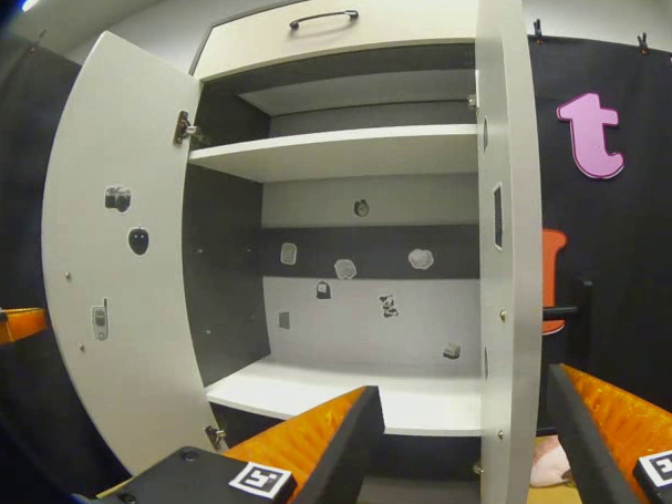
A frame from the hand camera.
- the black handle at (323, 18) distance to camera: 49 cm.
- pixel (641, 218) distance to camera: 65 cm.
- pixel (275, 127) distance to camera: 79 cm.
